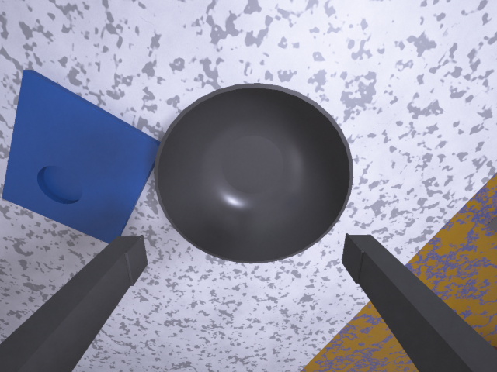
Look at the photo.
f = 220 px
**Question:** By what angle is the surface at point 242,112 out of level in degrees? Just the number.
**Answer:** 47

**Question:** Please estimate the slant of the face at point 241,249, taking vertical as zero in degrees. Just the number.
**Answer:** 17

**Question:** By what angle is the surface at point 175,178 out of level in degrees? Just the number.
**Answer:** 66

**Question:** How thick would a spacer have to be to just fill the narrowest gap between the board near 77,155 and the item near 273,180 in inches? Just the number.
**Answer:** 1.3

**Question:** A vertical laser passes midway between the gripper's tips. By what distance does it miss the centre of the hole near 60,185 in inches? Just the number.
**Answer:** 8.3

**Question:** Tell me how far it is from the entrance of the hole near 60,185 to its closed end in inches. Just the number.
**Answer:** 0.4

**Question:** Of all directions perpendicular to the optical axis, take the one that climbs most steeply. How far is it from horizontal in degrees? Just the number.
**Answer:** 26

